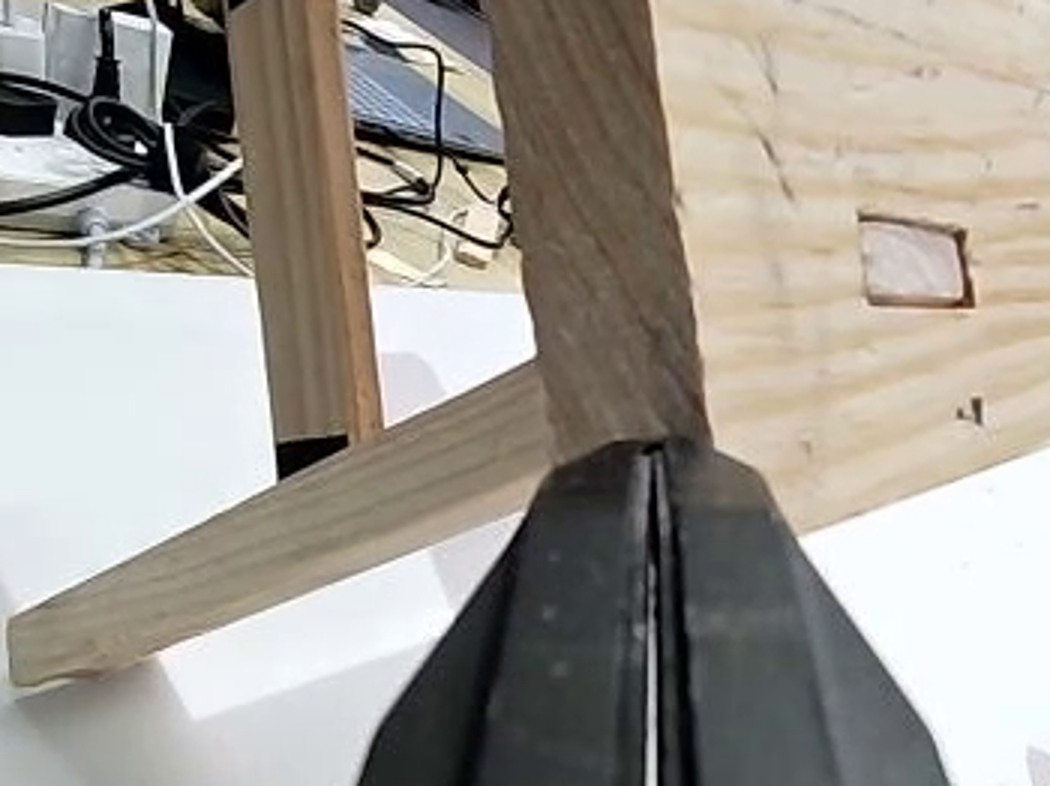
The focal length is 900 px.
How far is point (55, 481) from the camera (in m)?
0.301
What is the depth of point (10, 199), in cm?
43.6
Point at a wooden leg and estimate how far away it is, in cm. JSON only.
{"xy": [454, 469], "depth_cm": 13.2}
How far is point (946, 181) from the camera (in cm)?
14.9
